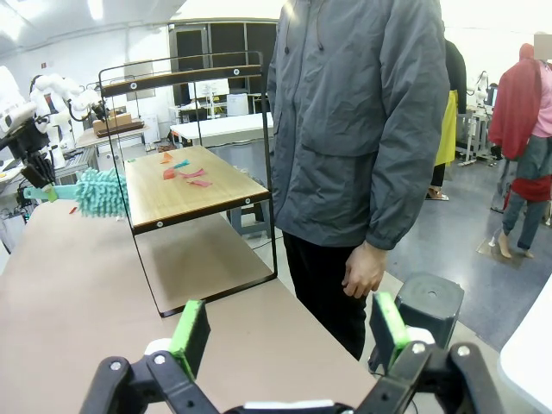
Measured from the camera, the surface at (103, 184) is 57.9 cm away.
The surface at (97, 245) has a depth from the camera of 65.1 cm.
The picture puts the surface at (333, 148) at a depth of 55.5 cm.
From the lens, the surface at (217, 314) is about 45.6 cm away.
Between the surface at (122, 15) and the surface at (356, 237), the nearer to the camera turns out to be the surface at (356, 237).
From the lens, the surface at (128, 35) is about 514.9 cm away.
The estimated distance from the surface at (333, 148) to the surface at (217, 314) is 35.0 cm.
Taking depth into account, the surface at (97, 245) and the surface at (356, 237) are 58.7 cm apart.
